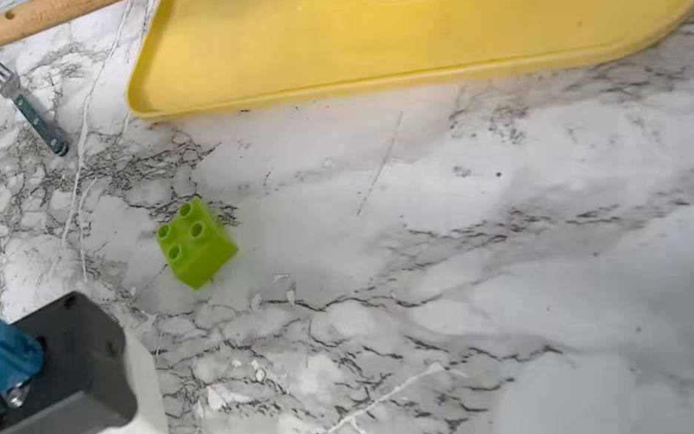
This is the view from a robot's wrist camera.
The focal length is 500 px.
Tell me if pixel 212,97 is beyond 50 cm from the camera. No
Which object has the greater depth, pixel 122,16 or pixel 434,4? Pixel 122,16
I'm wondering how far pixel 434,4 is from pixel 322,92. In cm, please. About 6.8 cm
